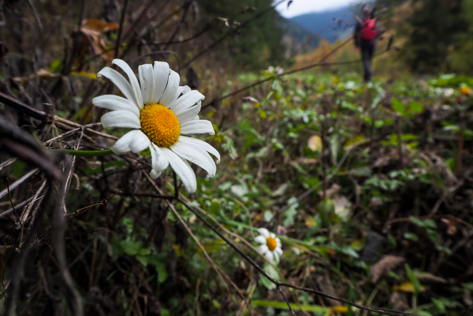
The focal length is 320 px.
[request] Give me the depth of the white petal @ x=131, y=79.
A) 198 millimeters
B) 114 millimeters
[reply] B
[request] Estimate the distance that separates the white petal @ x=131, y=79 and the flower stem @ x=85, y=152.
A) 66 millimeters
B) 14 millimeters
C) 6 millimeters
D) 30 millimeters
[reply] D
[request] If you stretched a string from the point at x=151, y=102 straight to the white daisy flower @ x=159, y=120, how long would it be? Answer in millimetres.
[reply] 10 millimeters
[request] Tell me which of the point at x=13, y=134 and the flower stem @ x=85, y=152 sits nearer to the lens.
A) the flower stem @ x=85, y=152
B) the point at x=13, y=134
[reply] B
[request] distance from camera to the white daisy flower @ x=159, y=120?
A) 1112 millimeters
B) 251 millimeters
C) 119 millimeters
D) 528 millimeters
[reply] C
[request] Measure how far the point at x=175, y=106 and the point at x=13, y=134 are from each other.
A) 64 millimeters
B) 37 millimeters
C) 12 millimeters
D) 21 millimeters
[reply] A
